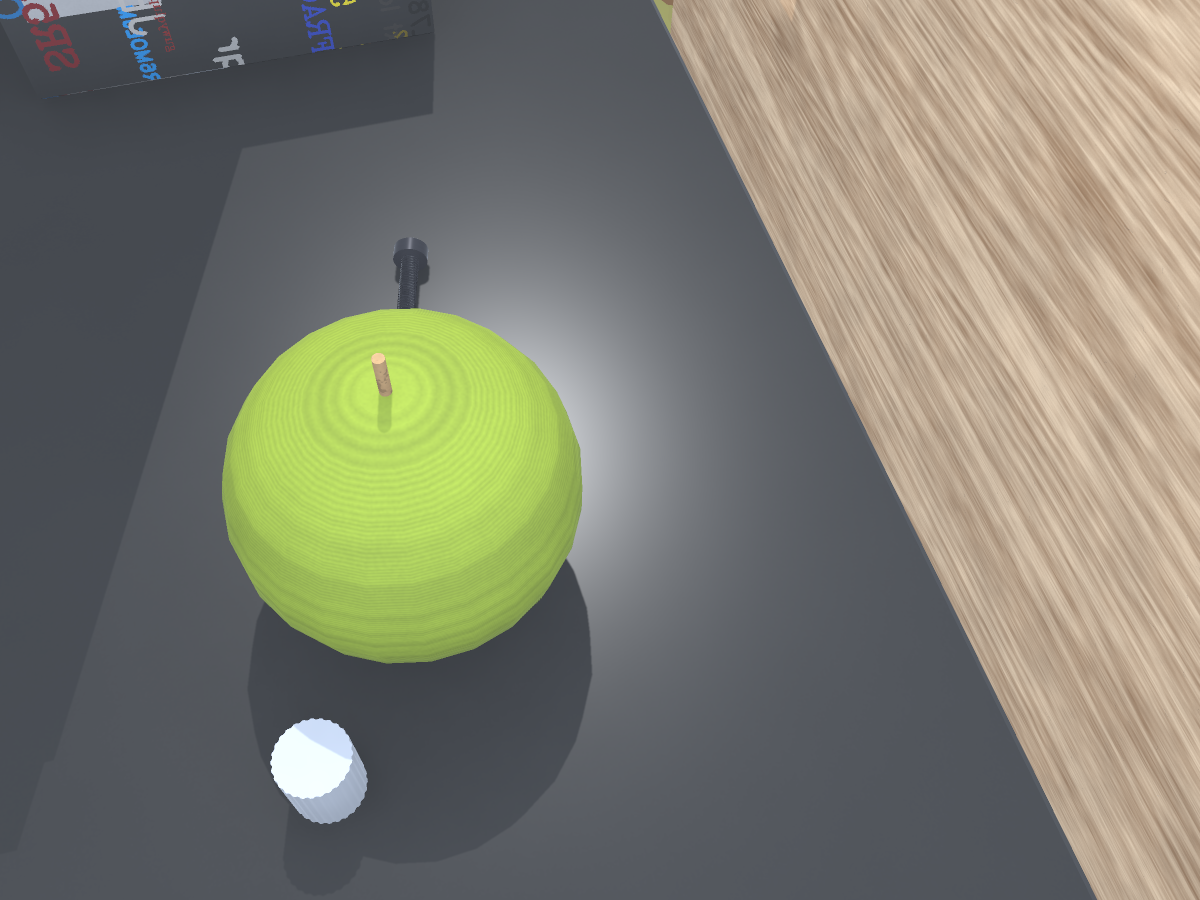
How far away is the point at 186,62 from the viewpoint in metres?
0.350

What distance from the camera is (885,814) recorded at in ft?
0.776

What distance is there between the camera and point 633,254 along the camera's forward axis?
319 millimetres

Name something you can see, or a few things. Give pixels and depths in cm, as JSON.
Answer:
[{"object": "bolt", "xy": [409, 265], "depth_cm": 30.5}]

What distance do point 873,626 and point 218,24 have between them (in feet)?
0.868

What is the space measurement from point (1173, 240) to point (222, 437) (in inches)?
23.67

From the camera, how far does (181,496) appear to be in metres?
0.273

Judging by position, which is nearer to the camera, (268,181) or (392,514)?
(392,514)

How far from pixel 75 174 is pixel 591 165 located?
154mm

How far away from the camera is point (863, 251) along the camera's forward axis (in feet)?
3.547

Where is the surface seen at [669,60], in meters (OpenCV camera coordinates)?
(0.023, -0.128, 0.365)

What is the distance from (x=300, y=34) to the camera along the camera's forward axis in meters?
0.354

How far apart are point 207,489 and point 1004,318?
28.82 inches

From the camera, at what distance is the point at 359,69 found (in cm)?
35.8

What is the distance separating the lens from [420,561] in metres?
0.203

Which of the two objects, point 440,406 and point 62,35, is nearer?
point 440,406

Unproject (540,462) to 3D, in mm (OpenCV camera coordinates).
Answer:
(-12, 2, 214)

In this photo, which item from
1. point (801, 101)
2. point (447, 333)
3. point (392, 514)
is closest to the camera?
point (392, 514)
